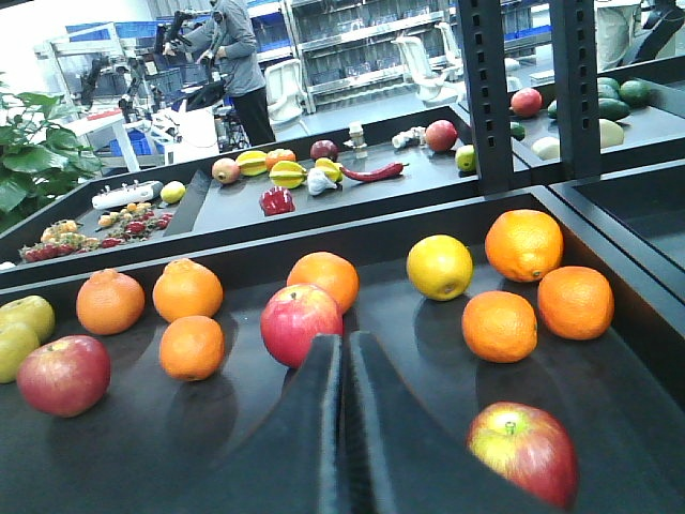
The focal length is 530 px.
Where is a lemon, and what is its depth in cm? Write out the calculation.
Pixel: (439, 261)
Edge pixels: (417, 243), (464, 290)
Size in pixels = sqrt((464 - 417)^2 + (290 - 243)^2) = 66 px
Actual size: about 8.3 cm
Depth = focal length * actual size / size in pixels = 530 * 8.3 / 66 = 66.7 cm
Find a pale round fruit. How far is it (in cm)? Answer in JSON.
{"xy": [172, 192], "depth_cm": 144.5}
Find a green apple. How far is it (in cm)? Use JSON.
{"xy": [34, 311], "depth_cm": 81.0}
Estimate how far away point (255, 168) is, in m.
1.547
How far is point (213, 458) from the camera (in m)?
0.517
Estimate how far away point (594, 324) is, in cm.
52.7
